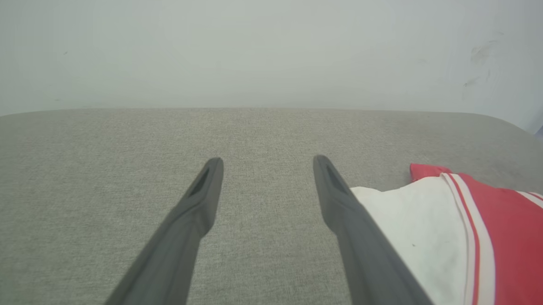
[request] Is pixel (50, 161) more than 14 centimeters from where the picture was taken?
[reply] Yes.
